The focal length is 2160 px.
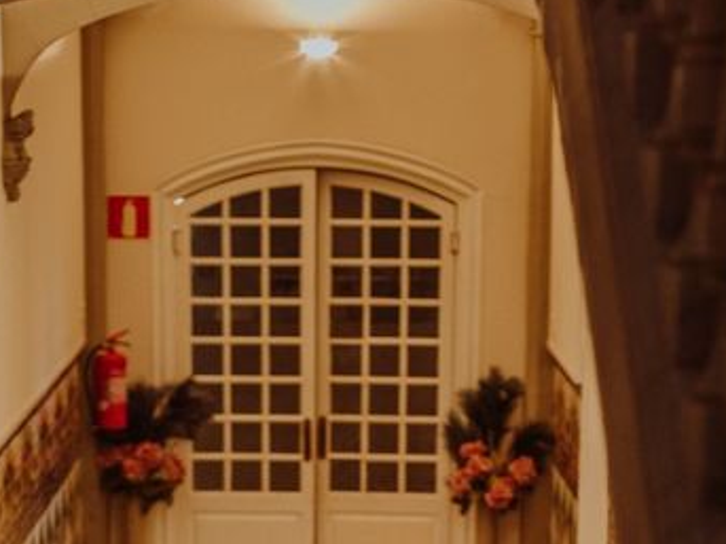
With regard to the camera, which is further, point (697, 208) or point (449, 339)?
point (449, 339)

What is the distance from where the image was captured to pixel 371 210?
44.3ft

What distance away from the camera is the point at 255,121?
1327 centimetres

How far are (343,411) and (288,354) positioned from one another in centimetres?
51

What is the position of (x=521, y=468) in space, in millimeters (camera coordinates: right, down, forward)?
(959, 1189, 13044)

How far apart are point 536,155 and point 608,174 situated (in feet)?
34.8

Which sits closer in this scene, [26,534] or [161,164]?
[26,534]

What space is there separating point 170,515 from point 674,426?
11.4 m

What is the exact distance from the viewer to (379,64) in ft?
43.5

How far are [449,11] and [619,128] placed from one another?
10.6 meters

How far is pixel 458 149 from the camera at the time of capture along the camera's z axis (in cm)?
1327

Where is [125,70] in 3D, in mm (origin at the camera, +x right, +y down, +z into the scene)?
(-1452, -1232, 13222)

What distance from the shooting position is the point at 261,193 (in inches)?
529

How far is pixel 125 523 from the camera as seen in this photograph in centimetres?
1341

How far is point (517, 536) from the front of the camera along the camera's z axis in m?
13.4

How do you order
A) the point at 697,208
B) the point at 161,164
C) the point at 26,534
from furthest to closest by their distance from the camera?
the point at 161,164 > the point at 26,534 > the point at 697,208

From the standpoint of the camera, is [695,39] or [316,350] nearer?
[695,39]

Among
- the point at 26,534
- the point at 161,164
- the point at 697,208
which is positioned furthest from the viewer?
the point at 161,164

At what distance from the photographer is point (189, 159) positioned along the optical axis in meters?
13.3

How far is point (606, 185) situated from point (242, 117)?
1070 cm

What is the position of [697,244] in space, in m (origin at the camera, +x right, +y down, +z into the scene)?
(0.34, -0.03, 2.24)

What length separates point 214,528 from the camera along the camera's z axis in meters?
13.7

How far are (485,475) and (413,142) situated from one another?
81.9 inches
